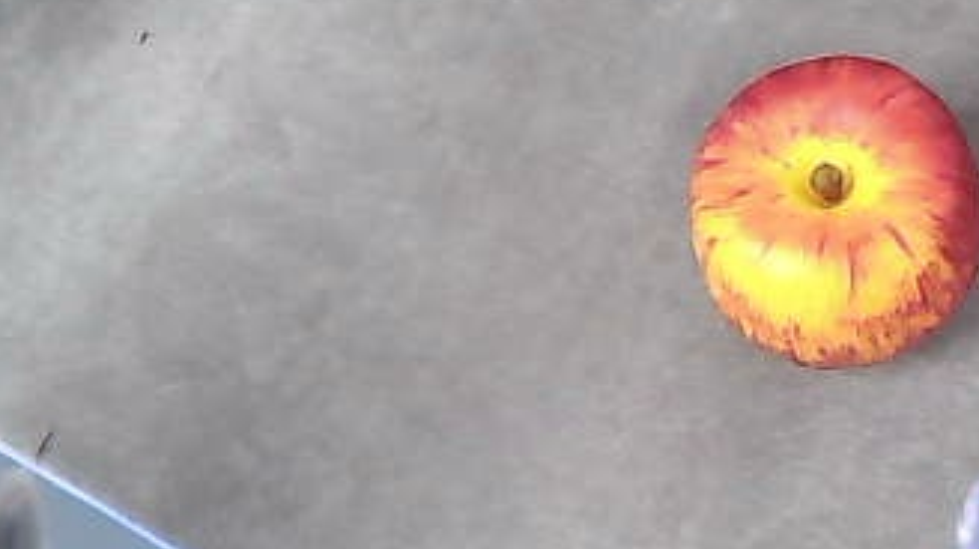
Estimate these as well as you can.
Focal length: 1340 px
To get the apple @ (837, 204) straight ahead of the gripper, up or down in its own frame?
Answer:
Down.
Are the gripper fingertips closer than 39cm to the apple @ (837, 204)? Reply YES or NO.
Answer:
YES.
